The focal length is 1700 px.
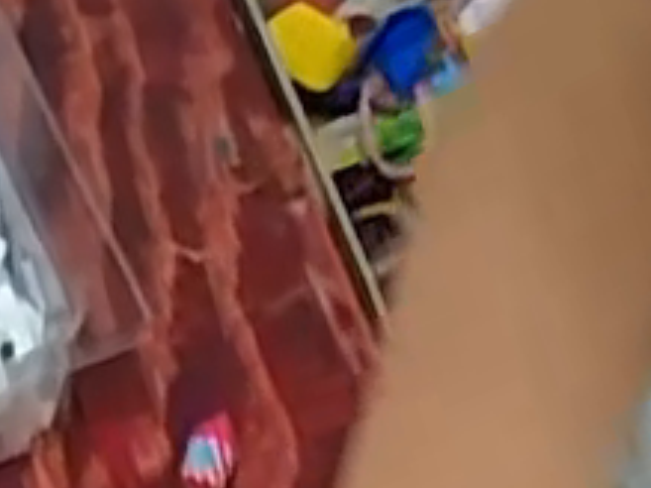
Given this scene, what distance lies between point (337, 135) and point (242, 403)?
0.323 meters

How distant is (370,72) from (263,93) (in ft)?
0.839

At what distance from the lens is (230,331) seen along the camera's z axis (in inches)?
19.00

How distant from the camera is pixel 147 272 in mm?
488

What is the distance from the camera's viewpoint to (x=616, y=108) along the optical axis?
40.4 cm

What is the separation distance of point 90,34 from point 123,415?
0.145m

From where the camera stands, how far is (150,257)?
0.491 meters

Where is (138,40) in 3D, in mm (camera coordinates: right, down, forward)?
(-61, -67, 550)

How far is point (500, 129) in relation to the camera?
0.401m

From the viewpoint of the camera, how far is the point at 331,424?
468mm

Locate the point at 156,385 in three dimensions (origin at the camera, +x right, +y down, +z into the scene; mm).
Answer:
(-47, 39, 471)

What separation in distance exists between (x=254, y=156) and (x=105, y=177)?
4.8cm

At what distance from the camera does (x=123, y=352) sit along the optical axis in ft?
1.552

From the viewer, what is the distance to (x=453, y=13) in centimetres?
81.5

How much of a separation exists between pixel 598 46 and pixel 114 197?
0.161 meters

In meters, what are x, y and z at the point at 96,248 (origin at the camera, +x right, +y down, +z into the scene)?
(-0.067, 0.001, 0.492)

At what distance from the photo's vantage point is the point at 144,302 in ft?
1.584

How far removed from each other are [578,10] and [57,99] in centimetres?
18.6
